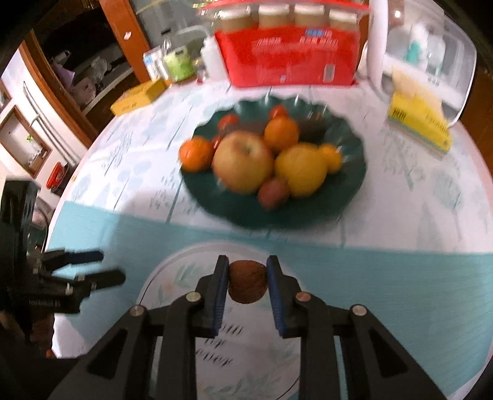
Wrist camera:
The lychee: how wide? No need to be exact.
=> Around 33 millimeters, I'd say.
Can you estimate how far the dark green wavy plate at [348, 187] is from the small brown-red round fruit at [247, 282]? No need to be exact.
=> roughly 144 millimeters
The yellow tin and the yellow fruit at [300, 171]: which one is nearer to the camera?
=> It's the yellow fruit.
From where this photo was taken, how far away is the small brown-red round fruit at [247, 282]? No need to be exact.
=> The depth is 112 millimeters.
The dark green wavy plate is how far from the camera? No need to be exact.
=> About 179 millimeters from the camera.
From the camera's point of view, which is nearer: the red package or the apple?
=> The apple, it seems.
